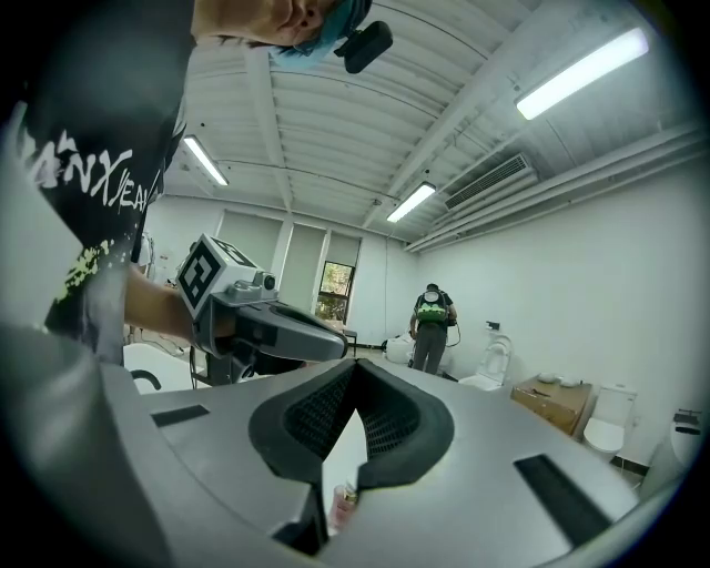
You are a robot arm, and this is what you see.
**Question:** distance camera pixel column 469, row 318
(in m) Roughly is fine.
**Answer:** Somewhere near 2.42 m.

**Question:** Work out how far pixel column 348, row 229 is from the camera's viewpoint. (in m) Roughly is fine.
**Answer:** Around 4.07 m.

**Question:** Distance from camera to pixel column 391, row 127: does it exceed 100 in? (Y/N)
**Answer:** N

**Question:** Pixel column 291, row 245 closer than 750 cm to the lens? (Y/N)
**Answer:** Y

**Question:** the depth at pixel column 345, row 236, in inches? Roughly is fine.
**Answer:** I'd estimate 164 in.

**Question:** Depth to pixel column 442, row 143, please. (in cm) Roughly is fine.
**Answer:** 143 cm from the camera.

